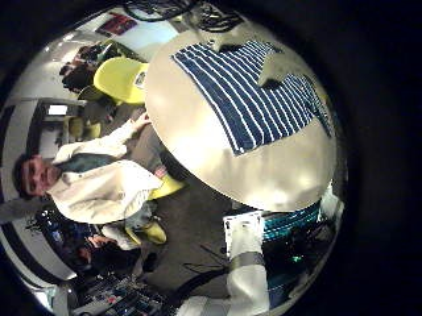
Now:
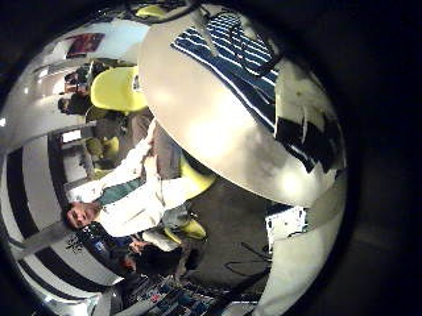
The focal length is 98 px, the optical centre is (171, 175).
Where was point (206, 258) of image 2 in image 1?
[164, 263]
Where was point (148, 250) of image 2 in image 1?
[106, 246]
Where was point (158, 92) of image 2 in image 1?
[157, 93]
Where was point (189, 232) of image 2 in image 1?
[150, 235]
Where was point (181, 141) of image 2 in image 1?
[163, 138]
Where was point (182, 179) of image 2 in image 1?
[154, 178]
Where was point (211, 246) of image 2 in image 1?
[170, 252]
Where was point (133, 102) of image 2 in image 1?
[130, 95]
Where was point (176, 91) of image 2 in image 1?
[171, 97]
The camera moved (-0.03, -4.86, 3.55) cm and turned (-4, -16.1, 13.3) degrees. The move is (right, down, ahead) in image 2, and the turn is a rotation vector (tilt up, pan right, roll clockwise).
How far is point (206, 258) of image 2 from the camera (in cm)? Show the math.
Same point in image 1: (164, 263)
Lens distortion: too large to triangulate
Estimated depth ≈ 153.0 cm
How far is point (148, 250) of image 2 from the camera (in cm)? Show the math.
Same point in image 1: (106, 246)
Lens distortion: too large to triangulate
Estimated depth ≈ 94.0 cm
